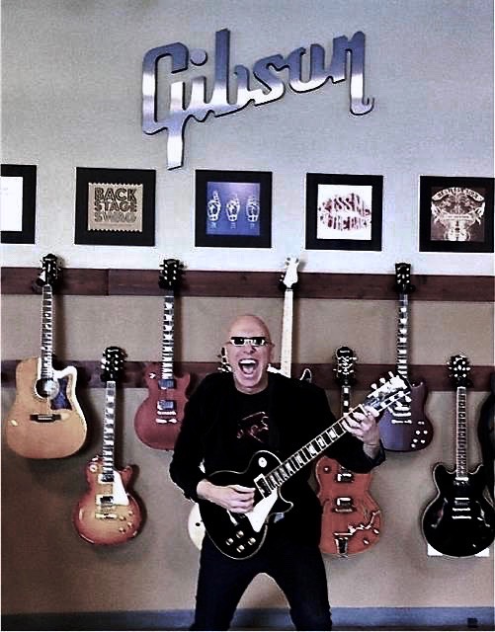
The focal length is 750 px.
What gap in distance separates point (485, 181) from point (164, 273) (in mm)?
1497

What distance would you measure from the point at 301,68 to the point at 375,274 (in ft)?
3.16

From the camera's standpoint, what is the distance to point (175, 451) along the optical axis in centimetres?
254

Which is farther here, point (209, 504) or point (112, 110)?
point (112, 110)

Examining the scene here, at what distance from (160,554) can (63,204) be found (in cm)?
157

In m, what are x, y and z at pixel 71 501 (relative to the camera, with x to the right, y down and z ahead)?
(-0.76, 0.80, 3.23)

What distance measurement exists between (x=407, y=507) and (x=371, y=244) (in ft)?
3.84

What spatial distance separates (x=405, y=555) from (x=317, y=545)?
3.17ft

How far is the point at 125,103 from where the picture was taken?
3264 mm

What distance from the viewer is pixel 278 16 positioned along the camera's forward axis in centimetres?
330

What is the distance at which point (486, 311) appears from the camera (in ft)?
11.0

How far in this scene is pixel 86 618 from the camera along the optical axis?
3.22 m

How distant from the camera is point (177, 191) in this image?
3.28 m

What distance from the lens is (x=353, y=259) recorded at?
3324 millimetres

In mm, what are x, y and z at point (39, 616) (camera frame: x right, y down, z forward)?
(-893, 1288, 3211)

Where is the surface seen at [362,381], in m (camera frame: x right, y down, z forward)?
(0.50, 0.29, 3.30)

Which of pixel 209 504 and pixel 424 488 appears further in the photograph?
pixel 424 488

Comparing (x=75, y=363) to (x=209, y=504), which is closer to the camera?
(x=209, y=504)

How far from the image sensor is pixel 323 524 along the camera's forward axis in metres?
3.13

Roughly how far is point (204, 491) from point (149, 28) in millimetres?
2022

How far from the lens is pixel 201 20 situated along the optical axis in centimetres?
328
